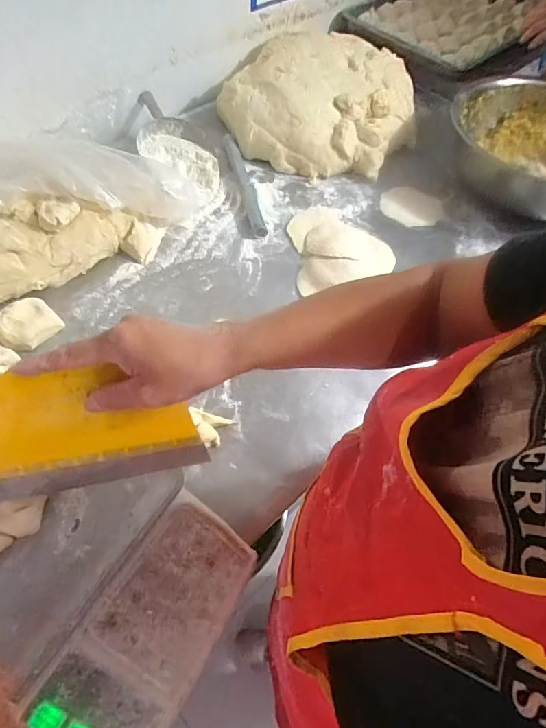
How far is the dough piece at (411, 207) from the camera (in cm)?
88.2
